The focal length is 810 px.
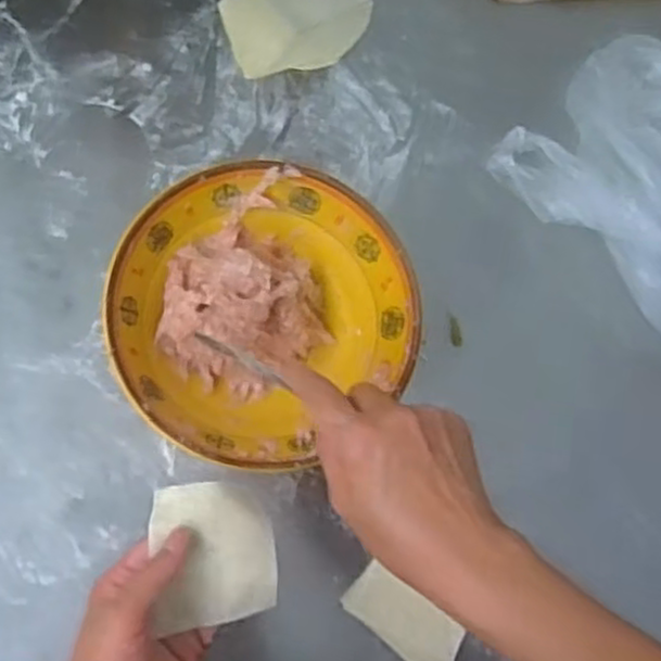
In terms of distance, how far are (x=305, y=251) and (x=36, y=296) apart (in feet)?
0.644

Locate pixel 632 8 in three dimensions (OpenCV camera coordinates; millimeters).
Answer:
(245, -267, 682)

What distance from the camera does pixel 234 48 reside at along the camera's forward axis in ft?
2.058

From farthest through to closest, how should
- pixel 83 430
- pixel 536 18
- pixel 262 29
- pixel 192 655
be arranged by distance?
pixel 536 18
pixel 262 29
pixel 83 430
pixel 192 655

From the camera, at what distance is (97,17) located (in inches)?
24.18

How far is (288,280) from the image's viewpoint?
0.533 m

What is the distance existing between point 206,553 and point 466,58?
0.449 meters

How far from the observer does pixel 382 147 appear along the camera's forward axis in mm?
633

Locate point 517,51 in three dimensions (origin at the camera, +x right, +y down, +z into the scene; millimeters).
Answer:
(152, -233, 679)

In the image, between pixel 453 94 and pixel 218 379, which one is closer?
pixel 218 379

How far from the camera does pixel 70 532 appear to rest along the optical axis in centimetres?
53.1

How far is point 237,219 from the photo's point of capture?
0.553 metres

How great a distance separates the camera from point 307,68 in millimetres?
632

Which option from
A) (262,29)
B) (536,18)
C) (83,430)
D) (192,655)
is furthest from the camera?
(536,18)

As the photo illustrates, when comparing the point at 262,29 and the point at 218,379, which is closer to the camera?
the point at 218,379

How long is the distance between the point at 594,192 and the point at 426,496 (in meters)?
0.317

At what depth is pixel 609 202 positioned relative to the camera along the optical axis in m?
0.602

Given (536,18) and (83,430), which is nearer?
(83,430)

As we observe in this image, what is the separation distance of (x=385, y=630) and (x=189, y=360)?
22.0 centimetres

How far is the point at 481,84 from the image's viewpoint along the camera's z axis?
2.185 feet

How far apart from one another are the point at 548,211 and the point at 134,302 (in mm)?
318

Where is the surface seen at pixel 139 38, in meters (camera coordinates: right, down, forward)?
(-0.152, -0.232, 0.616)

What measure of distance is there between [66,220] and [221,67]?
174 millimetres
